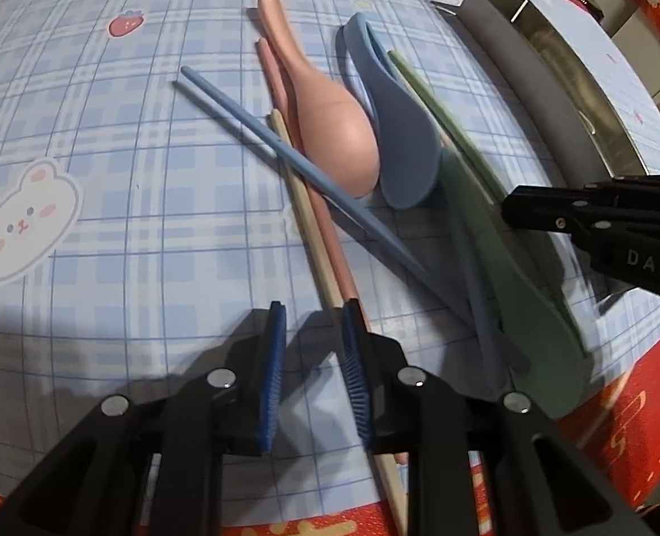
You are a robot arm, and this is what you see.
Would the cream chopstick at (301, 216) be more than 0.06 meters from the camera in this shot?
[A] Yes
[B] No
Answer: [A] Yes
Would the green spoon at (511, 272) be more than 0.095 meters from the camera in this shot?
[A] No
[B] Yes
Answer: [B] Yes
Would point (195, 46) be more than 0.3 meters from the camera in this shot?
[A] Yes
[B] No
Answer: [B] No
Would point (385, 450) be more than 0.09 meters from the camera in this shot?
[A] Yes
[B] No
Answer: [B] No
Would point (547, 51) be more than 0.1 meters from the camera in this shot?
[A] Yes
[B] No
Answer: [A] Yes
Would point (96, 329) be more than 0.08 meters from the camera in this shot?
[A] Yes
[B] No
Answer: [A] Yes
